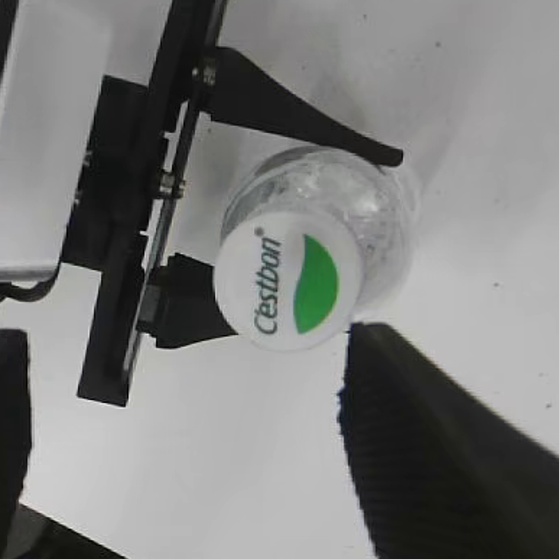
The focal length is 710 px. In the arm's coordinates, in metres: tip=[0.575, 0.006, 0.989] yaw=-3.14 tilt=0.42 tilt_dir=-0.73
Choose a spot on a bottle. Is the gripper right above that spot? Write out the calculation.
Bottle: at (315, 228)
Spot straight below the gripper: (232, 328)
Gap right in the image: about 0.017 m
Gap up in the image: about 0.022 m
Image right, in the arm's axes = (cos(yaw), sin(yaw)) = (cos(-3.14), sin(-3.14)) = (-1.000, -0.002)
Image up, in the arm's axes = (-sin(yaw), cos(yaw)) = (0.002, -1.000)
Move = gap right * image right + gap up * image up = 0.017 * (-1.000, -0.002) + 0.022 * (0.002, -1.000) = (-0.017, -0.022) m
New position = tip + move = (0.575, 0.006) + (-0.017, -0.022) = (0.558, -0.016) m
Distance to move = sqrt((-0.017)^2 + (-0.022)^2) = 0.028 m
Lined up (within 0.02 m)? 0.028 >= 0.02, so no
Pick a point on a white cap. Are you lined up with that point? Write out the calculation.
White cap: at (289, 270)
Spot straight below the gripper: (232, 328)
Gap right in the image: about 0.012 m
Gap up in the image: about 0.014 m
Image right, in the arm's axes = (cos(yaw), sin(yaw)) = (cos(-3.14), sin(-3.14)) = (-1.000, -0.002)
Image up, in the arm's axes = (-sin(yaw), cos(yaw)) = (0.002, -1.000)
Move = gap right * image right + gap up * image up = 0.012 * (-1.000, -0.002) + 0.014 * (0.002, -1.000) = (-0.012, -0.014) m
New position = tip + move = (0.575, 0.006) + (-0.012, -0.014) = (0.563, -0.008) m
Distance to move = sqrt((-0.012)^2 + (-0.014)^2) = 0.018 m
Lined up (within 0.02 m)? 0.018 < 0.02, so yes
